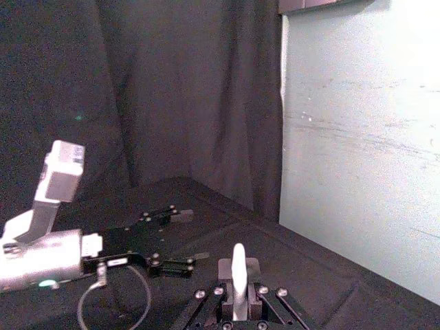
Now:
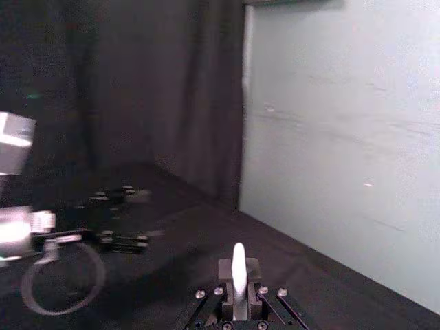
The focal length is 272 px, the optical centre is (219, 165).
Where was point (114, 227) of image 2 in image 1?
[161, 249]
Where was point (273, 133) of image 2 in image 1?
[313, 142]
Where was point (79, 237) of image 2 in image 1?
[127, 260]
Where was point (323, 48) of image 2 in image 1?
[366, 52]
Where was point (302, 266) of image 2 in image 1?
[360, 290]
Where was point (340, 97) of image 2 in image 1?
[388, 102]
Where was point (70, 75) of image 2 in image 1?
[112, 96]
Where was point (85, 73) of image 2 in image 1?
[125, 93]
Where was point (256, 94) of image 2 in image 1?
[294, 103]
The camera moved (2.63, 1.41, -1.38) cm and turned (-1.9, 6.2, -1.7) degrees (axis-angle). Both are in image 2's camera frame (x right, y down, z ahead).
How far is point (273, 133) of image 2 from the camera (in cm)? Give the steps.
Same point in image 1: (313, 142)
Lens distortion: small
Without the rotation = (313, 142) rotated by (1.9, -6.2, 1.7) degrees = (282, 136)
Shift in x = 282 - 273 = 9 px, too small to triangulate
Estimated depth ~ 86.6 cm
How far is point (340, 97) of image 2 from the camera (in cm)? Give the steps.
Same point in image 1: (388, 102)
Lens distortion: small
Without the rotation = (388, 102) rotated by (1.9, -6.2, 1.7) degrees = (353, 101)
Shift in x = 353 - 340 = 13 px
Pixels from centre = 353 - 219 = 134 px
Depth = (focal length * move right - pixels from centre * move ahead) / shift = (272 * 2.63 - 134 * (-1.38)) / 13 = (715.36 - (-184.92)) / 13 = 900.28 / 13 = 69.3 cm
